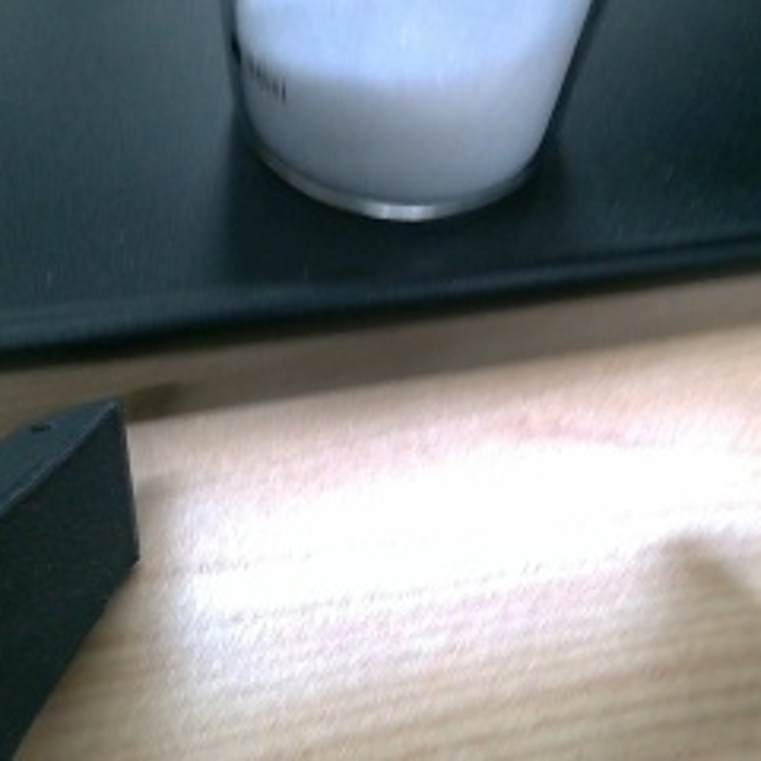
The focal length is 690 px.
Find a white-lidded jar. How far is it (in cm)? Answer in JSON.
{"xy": [397, 93], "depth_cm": 9.5}
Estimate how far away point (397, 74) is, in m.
0.093
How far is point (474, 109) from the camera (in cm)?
10.0
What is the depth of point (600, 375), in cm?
11.6
